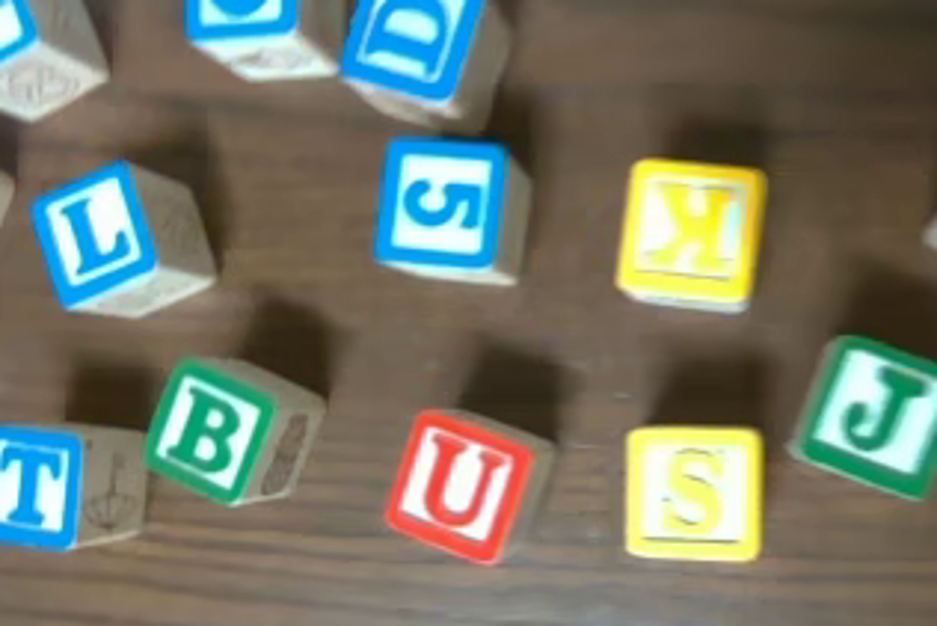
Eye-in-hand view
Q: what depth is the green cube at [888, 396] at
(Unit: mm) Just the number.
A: 214
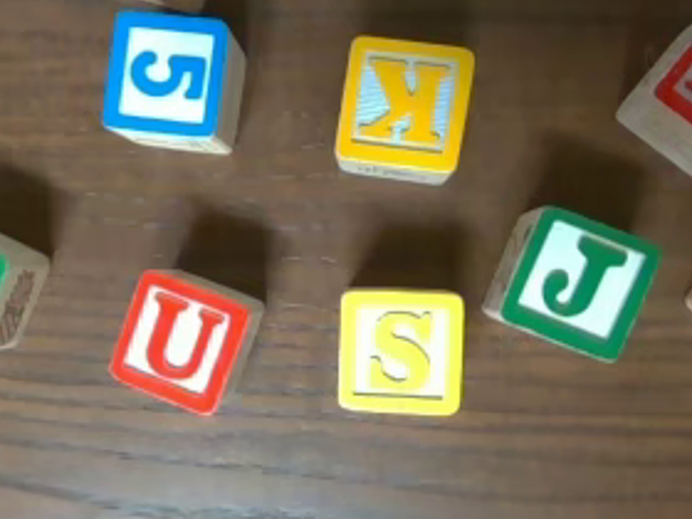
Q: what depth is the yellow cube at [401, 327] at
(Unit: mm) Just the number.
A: 198
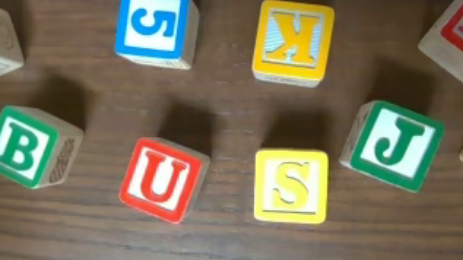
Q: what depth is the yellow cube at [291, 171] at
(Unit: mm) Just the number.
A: 198
